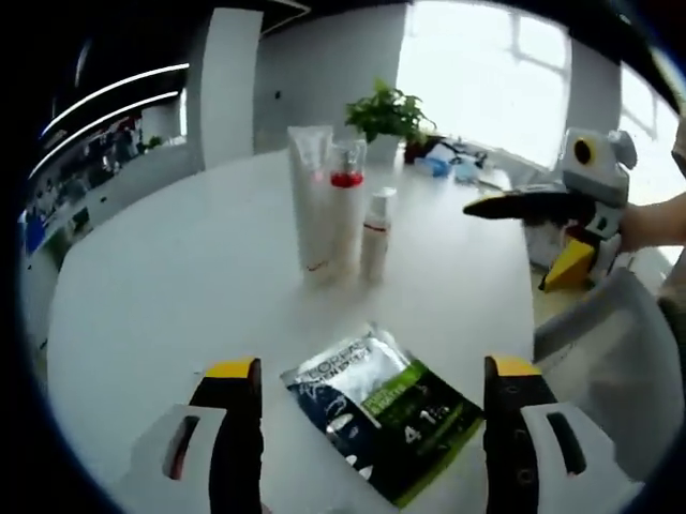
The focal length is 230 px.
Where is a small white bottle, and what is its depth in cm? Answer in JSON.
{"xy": [377, 220], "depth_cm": 24.2}
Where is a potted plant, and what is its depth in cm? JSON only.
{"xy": [389, 117], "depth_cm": 76.6}
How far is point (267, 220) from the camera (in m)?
0.413
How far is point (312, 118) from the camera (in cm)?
230.0
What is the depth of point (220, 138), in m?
1.836
